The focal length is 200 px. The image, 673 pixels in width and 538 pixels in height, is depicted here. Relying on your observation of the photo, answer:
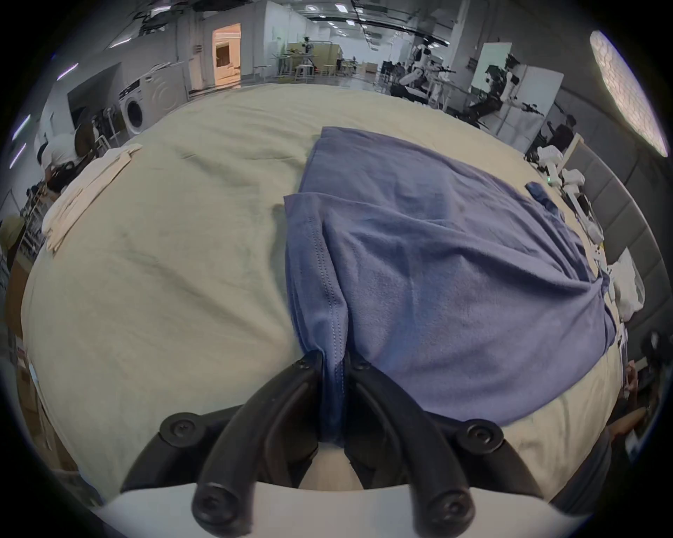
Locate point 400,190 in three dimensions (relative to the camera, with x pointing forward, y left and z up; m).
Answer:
(0.212, -0.074, 0.093)

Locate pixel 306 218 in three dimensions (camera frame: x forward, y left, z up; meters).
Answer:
(0.165, 0.026, 0.044)

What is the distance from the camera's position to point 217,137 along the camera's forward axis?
0.222 m

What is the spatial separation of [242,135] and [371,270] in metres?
0.264

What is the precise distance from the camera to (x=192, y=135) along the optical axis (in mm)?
233

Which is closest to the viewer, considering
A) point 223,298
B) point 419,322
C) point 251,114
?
point 223,298

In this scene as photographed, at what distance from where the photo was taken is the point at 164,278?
0.105m

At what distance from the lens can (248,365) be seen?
0.089 metres

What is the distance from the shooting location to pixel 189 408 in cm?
7.0

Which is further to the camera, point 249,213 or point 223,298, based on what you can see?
point 249,213

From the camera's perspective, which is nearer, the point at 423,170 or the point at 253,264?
the point at 253,264

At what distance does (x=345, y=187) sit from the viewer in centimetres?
20.1

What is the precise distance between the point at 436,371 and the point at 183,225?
0.229 meters

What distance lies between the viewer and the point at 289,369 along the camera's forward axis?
10.2 cm

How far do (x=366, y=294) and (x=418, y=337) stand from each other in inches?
1.96

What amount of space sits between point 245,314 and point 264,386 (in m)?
0.041

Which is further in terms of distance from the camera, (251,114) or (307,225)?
(251,114)

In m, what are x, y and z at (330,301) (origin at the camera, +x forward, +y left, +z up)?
(0.134, 0.005, -0.021)

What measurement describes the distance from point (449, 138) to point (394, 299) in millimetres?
427

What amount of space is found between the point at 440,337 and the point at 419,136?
1.147ft

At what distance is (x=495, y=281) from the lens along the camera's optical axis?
0.156m

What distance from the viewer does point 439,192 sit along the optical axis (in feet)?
0.703

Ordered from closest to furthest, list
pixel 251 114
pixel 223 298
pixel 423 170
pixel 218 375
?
pixel 218 375
pixel 223 298
pixel 423 170
pixel 251 114
